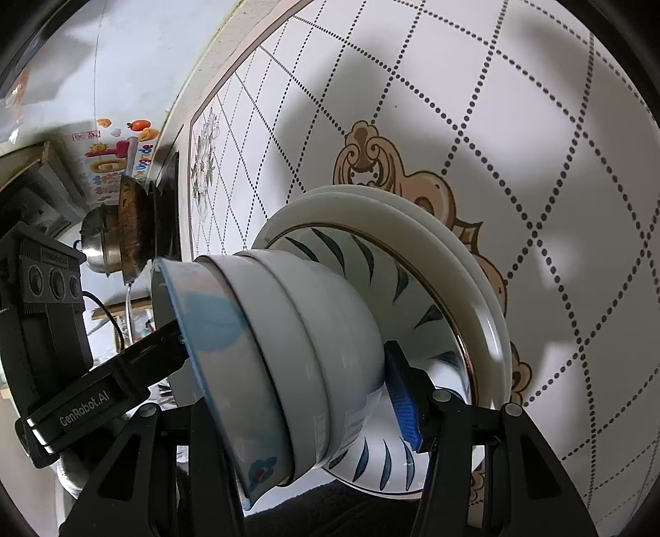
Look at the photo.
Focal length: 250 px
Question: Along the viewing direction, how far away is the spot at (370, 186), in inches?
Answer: 5.7

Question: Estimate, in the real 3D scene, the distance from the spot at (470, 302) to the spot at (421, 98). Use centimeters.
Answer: 11.2

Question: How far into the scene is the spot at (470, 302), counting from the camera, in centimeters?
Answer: 7.7

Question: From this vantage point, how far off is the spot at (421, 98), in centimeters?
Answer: 10.7

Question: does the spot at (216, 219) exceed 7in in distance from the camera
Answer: yes

